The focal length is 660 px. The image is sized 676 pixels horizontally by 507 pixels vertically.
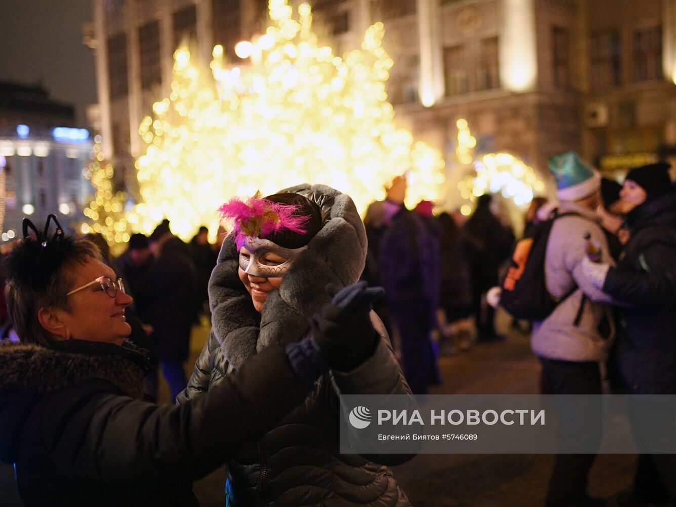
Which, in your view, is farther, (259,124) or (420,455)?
(259,124)

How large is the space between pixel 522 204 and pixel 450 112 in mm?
4873

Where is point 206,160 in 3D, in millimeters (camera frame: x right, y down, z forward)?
(-3397, -2394, 17198)

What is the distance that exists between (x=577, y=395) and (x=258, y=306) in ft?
7.26

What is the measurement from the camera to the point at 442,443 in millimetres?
5193

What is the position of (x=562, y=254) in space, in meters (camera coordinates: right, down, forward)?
(1.23, 0.01, 3.62)

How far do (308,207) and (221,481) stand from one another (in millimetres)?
3192

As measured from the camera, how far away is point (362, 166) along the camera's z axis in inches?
621

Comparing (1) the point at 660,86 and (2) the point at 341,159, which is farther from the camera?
(1) the point at 660,86

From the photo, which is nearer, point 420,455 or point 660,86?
point 420,455

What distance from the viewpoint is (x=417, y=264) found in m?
6.40

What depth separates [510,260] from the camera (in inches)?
160

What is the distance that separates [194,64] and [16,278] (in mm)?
18243

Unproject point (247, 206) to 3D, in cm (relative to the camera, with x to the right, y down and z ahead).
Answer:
(-27, -14, 198)

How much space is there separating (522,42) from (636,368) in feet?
68.6

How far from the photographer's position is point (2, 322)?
6.53 m

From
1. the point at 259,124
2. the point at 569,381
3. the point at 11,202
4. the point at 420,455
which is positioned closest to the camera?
the point at 569,381

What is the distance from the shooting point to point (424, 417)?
5.39 metres

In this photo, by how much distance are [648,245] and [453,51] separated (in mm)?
22727

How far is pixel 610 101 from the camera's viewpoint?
23100 millimetres

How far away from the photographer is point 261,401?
143 centimetres

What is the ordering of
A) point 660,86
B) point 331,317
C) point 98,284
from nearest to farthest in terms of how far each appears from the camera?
point 331,317 < point 98,284 < point 660,86

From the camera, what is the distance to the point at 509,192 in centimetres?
2135
